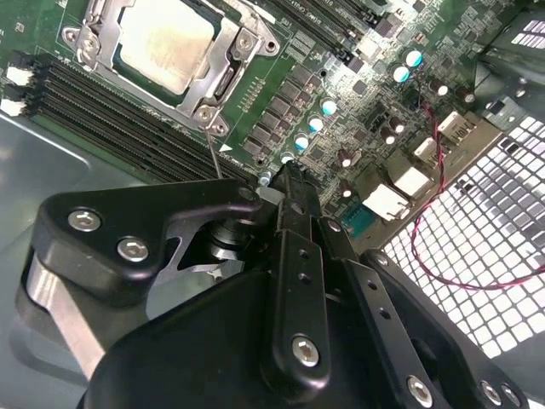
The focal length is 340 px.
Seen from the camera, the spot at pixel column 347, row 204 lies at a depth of 23.2 cm.
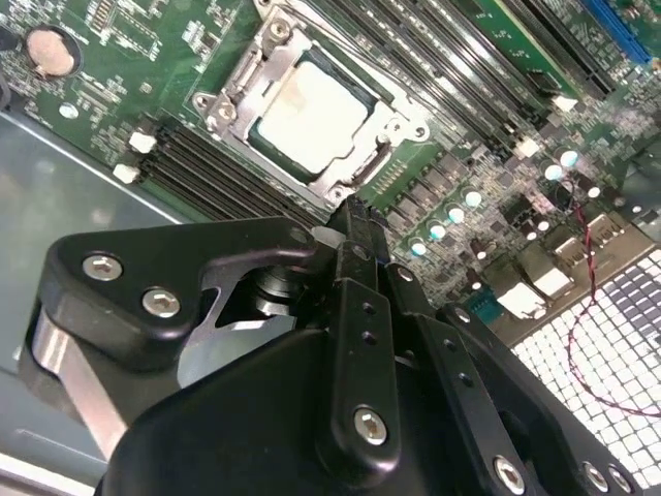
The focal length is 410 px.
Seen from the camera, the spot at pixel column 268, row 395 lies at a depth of 6.7 cm.
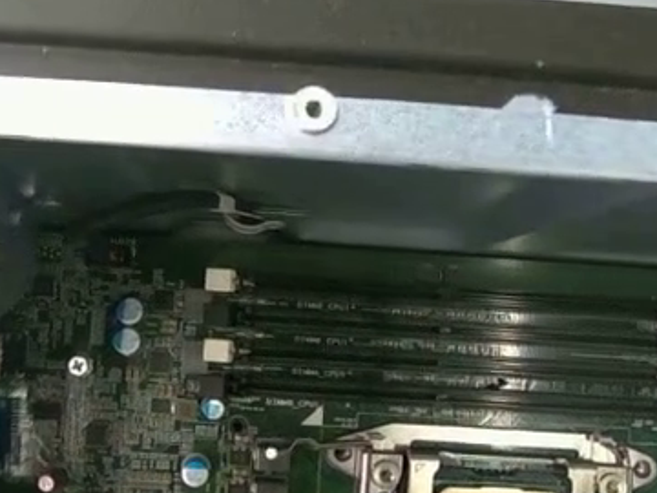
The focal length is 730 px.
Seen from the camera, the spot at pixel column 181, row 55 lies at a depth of 7.5 cm.
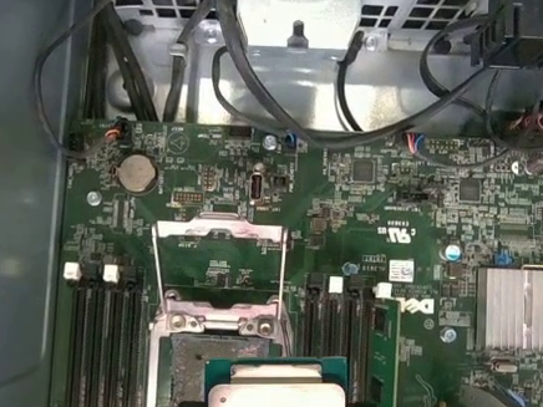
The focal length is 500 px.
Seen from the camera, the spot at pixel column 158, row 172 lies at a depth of 27.0 cm.
